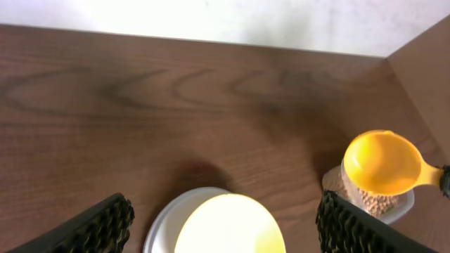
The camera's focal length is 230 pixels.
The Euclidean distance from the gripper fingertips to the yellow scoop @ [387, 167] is 0.215 metres.
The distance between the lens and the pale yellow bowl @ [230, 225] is 0.252 metres.
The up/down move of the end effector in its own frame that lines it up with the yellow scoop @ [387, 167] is 0.068 metres down.
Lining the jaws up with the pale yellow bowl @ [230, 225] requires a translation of 0.004 metres to the right and 0.137 metres down.
